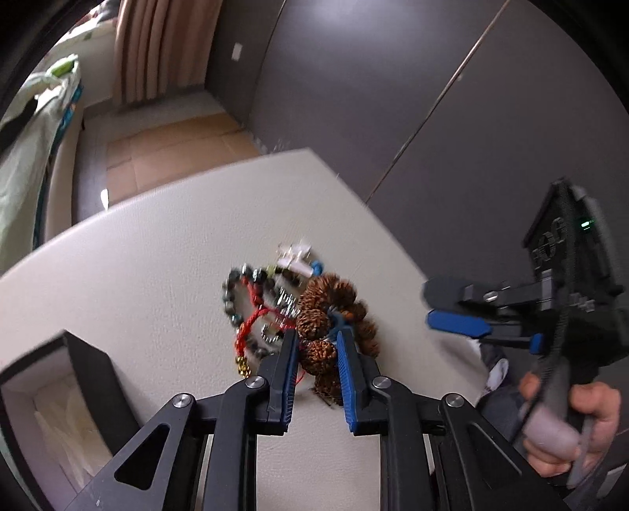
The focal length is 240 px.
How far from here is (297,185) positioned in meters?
0.246

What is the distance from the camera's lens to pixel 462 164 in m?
0.421

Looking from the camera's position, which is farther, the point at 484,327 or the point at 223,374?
the point at 484,327

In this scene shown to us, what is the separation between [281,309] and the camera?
0.554ft

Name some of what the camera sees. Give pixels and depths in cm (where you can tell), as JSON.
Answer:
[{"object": "white table", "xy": [157, 275], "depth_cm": 15.6}, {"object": "brown rough-bead bracelet", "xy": [330, 299]}, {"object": "dark bead bracelet", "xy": [236, 291]}, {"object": "open black jewelry box", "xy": [57, 390]}, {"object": "red cord", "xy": [249, 322]}]

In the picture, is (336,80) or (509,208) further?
(336,80)

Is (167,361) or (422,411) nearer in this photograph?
(422,411)

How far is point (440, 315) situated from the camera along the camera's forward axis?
0.192 m

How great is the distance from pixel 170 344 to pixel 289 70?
0.911m

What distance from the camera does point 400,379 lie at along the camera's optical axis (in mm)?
179

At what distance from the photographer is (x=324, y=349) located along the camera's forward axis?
0.111 metres

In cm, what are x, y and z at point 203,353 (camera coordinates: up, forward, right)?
(-5.4, 14.4, -7.6)

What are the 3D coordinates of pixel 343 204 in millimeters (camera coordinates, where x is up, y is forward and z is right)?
(75, 254, 30)

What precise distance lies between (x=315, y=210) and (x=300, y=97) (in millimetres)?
684

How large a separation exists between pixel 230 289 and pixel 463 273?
56.8 cm

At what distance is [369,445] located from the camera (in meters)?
0.145

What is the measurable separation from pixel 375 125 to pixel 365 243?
479 mm

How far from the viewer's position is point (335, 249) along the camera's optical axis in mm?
222
